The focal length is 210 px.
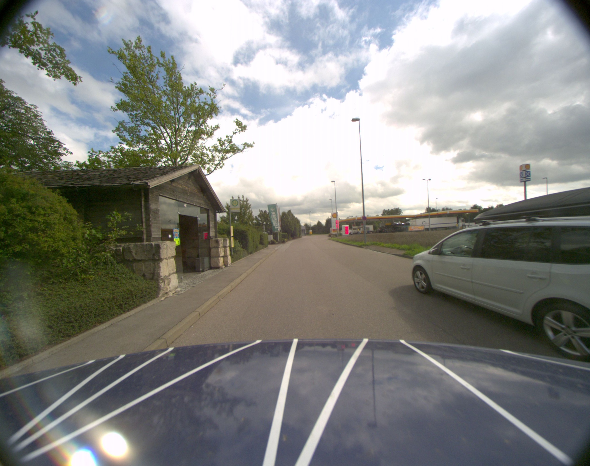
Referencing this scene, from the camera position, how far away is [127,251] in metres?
4.58

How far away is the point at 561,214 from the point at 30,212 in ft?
22.9

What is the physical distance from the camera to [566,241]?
2.43 metres

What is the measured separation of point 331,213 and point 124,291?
5923cm

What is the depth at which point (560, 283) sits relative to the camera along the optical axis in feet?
7.96

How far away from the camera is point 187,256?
9.21m

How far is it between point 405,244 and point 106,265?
629 inches

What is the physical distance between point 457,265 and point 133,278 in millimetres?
6628

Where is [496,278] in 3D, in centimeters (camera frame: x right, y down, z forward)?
(300, 64, 310)

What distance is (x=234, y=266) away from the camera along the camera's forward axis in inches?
401

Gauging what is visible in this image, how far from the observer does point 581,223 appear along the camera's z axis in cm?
259

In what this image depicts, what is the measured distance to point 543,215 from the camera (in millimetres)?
3098

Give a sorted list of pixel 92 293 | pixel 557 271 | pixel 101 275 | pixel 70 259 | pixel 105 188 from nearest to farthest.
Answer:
pixel 557 271 → pixel 70 259 → pixel 92 293 → pixel 101 275 → pixel 105 188

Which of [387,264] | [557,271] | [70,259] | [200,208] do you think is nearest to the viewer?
[557,271]

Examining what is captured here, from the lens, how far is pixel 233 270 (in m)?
9.14

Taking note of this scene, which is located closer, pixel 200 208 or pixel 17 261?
pixel 17 261

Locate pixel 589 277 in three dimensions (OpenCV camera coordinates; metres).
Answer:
(3.57, 0.52, 2.52)

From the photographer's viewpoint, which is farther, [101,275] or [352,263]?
[352,263]

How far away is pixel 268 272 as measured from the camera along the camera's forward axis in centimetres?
897

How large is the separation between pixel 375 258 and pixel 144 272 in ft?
37.3

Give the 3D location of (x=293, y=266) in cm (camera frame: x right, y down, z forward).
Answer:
(-15, 157, 1055)

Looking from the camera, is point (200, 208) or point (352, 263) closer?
point (200, 208)

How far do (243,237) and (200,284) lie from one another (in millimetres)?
6151
